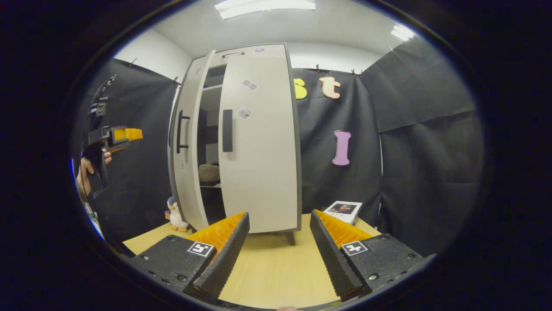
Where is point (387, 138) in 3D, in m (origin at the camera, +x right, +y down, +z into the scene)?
(0.853, -0.176, 0.800)

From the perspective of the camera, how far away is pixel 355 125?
95.3cm

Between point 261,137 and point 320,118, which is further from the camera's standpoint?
point 320,118

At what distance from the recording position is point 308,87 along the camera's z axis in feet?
3.38

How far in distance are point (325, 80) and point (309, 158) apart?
2.729 feet

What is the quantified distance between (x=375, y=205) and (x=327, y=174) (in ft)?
1.87

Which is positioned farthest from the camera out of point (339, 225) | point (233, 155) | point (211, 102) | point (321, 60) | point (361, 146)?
point (321, 60)

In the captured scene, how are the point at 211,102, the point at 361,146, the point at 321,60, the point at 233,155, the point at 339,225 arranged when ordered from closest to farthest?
the point at 339,225, the point at 233,155, the point at 211,102, the point at 361,146, the point at 321,60

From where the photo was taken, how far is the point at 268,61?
0.45 m

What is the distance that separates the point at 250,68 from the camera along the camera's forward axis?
1.413 ft

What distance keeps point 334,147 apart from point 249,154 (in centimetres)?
74.7

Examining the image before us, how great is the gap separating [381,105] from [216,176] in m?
1.26

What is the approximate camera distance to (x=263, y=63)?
440mm

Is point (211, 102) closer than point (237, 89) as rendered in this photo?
No

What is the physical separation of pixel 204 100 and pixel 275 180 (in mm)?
593

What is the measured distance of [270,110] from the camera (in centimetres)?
44.3

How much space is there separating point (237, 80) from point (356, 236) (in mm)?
563

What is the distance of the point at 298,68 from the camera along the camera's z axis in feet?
3.45

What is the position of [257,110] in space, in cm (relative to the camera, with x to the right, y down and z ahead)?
(-6.4, -18.2, 42.8)

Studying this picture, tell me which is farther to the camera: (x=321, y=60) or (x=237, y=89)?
(x=321, y=60)

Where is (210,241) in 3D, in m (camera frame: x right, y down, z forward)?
(-0.051, 0.072, 0.079)

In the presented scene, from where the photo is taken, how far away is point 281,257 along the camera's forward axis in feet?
1.33

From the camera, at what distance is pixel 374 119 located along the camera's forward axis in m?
0.90
